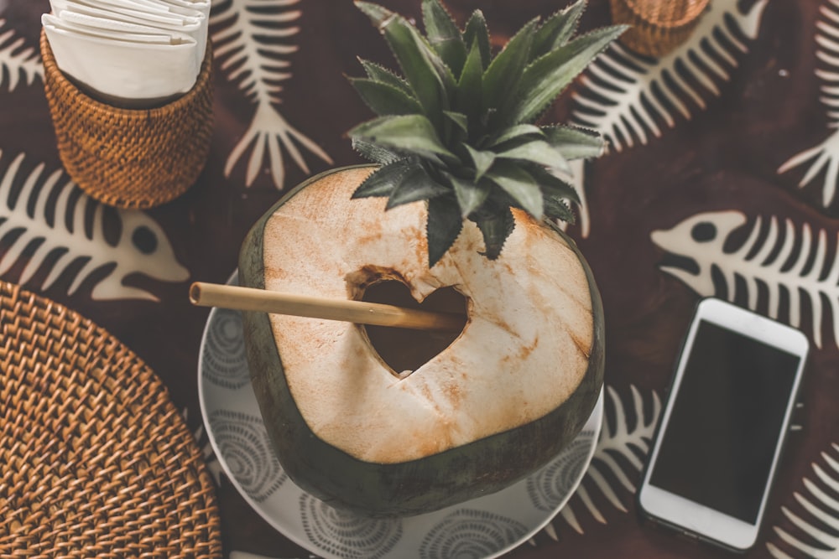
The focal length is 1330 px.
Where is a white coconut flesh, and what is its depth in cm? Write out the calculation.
Pixel: (462, 376)
Edge pixels: (266, 283), (586, 369)
Size in the image = √((586 − 266)² + (369 − 283)²) = 331 px
True size ≈ 16.2 cm
Distance from the camera = focal length × true size / size in the image = 1330 × 16.2 / 331 = 65.1 cm
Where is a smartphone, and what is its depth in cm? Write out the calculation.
Pixel: (723, 424)
Edge pixels: (695, 537), (753, 313)
Size in the image = √((753 − 695)² + (537 − 313)²) = 231 px
True size ≈ 13.8 cm
Distance from the camera = focal length × true size / size in the image = 1330 × 13.8 / 231 = 79.5 cm
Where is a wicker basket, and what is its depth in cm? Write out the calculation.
Pixel: (131, 140)
Edge pixels: (54, 123), (206, 157)
Size in the image = √((206 − 54)² + (157 − 123)²) = 156 px
True size ≈ 8.6 cm
Distance from the camera = focal length × true size / size in the image = 1330 × 8.6 / 156 = 73.3 cm
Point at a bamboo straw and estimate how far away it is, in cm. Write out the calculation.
Pixel: (320, 307)
Edge pixels: (190, 292), (464, 322)
Size in the image = √((464 − 190)² + (322 − 292)²) = 276 px
True size ≈ 12.6 cm
Distance from the camera = focal length × true size / size in the image = 1330 × 12.6 / 276 = 60.7 cm
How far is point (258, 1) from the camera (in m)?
0.82
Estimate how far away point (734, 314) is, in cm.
80.5
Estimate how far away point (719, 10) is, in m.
0.85
